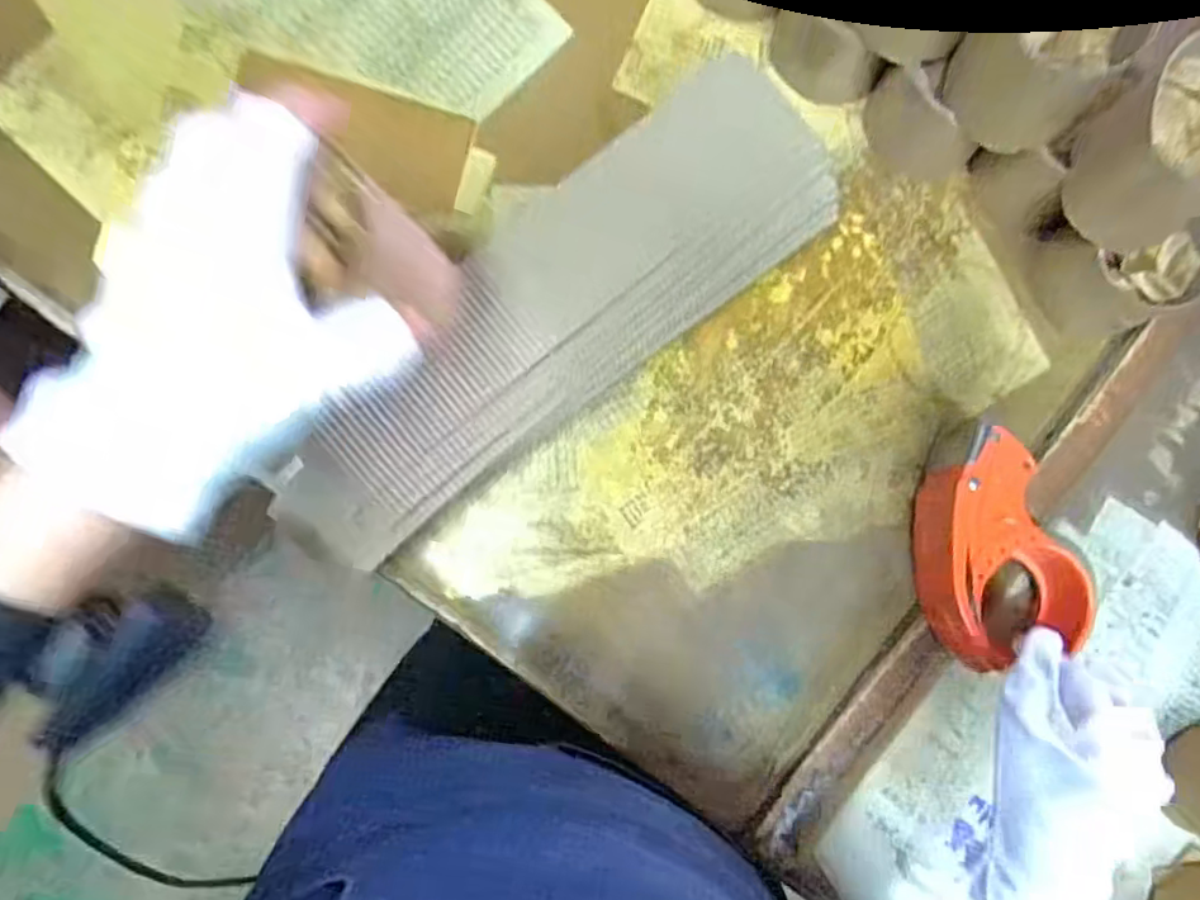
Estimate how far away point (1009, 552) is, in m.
0.45
